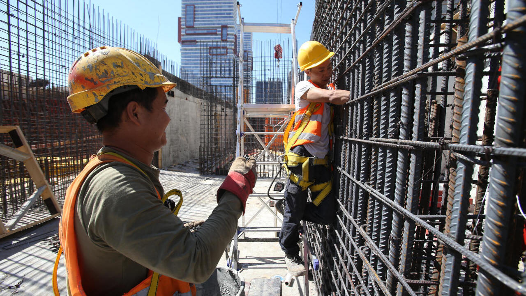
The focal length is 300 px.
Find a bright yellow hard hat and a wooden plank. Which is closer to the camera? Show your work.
Bright yellow hard hat: pixel (109, 76), depth: about 91.4 cm
Wooden plank: pixel (37, 173), depth: about 353.3 cm
Compare the depths: 91.4 < 353.3
Answer: bright yellow hard hat
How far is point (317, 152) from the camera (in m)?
1.639
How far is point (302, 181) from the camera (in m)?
1.617
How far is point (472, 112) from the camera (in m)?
0.647
